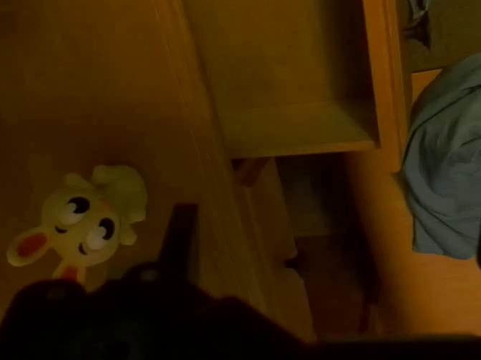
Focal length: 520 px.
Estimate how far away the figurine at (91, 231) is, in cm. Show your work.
True size ≈ 6.0 cm
Edges: (48, 196), (116, 251)
Apparent size = √((116 − 48)² + (251 − 196)²) = 87 px
Depth = focal length × true size ÷ apparent size = 520 × 6.0 ÷ 87 = 35.9 cm
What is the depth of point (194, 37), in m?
0.384
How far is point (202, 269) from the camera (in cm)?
45.9
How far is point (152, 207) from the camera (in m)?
0.445
